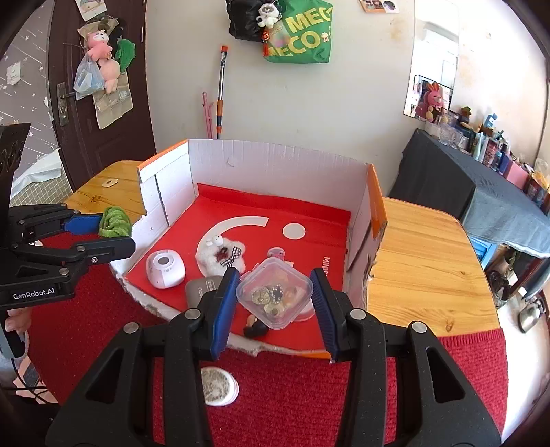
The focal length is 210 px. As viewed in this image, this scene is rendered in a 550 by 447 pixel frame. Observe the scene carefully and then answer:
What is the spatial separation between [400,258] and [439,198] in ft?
2.051

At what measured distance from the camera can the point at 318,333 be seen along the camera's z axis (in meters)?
0.178

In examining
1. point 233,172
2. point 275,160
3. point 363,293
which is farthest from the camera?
point 233,172

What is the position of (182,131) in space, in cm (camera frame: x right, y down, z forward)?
(-67.0, -64.4, 136.3)

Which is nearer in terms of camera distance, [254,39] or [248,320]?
[248,320]

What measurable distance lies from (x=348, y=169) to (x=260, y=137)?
1.113m

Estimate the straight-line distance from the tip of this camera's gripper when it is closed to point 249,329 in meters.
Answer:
0.076

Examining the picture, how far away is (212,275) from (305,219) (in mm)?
165

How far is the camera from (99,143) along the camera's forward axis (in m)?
0.955

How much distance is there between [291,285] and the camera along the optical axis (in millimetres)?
108

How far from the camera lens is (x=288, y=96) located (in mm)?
1057

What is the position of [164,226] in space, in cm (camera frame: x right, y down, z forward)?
(-16.7, 1.0, 29.6)

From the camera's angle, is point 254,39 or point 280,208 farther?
point 254,39

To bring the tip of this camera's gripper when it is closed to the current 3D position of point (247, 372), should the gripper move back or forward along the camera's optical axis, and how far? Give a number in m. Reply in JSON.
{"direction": "forward", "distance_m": 0.025}

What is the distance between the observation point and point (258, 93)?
1.080 metres

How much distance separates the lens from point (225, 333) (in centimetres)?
7.9

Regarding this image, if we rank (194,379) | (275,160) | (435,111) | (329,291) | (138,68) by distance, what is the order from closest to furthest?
(194,379), (329,291), (275,160), (435,111), (138,68)

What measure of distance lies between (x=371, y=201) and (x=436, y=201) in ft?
2.422

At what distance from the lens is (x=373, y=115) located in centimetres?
98.4

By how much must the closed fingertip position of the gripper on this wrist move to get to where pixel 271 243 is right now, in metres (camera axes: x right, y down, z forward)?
(-0.003, -0.004, 0.156)

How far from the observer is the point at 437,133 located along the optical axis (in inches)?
31.27

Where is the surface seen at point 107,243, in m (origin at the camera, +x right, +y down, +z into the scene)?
(-0.120, 0.018, 0.119)

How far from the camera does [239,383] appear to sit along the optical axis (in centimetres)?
14.6

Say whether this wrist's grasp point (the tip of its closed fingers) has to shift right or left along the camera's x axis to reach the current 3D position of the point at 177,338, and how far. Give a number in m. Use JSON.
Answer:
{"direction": "left", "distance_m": 0.035}

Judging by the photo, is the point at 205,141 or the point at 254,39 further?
the point at 254,39

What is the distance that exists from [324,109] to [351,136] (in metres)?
0.219

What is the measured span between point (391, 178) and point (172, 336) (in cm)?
140.2
